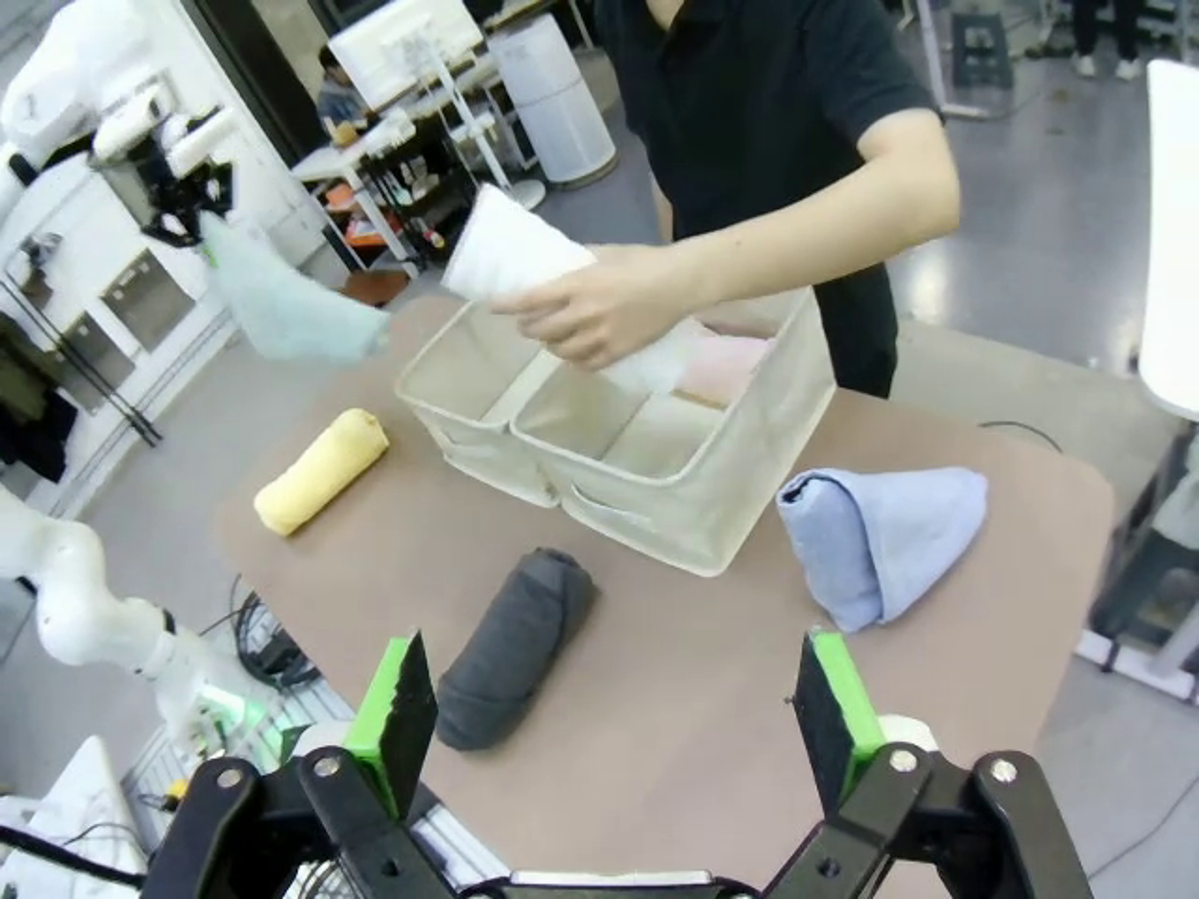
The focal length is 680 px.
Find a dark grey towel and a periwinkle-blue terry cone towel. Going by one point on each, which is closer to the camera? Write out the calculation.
Dark grey towel: at (534, 617), depth ≈ 61.5 cm
Periwinkle-blue terry cone towel: at (875, 538), depth ≈ 47.0 cm
Depths: 47.0 < 61.5
Closer: periwinkle-blue terry cone towel
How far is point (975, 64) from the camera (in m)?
2.668
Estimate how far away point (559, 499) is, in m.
0.778
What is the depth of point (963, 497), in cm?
54.2
